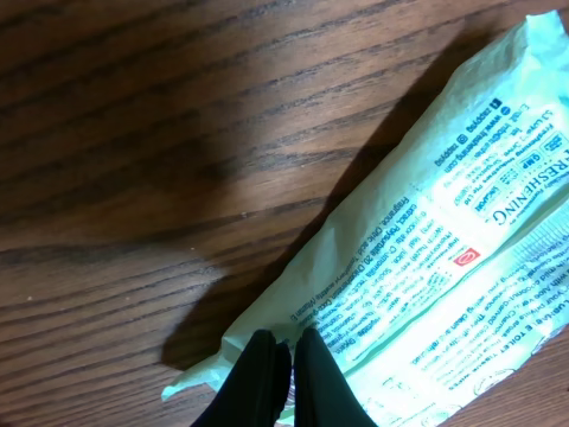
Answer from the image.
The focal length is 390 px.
Work out how far the point at (398, 26) is from the point at (94, 187). Use m. Number only.
0.080
Give me the direct distance from the point at (353, 259) to the point at (91, 33). Use m. Number only.
0.073
What's the camera's distance to the point at (126, 332) (m)? Number only.
0.107
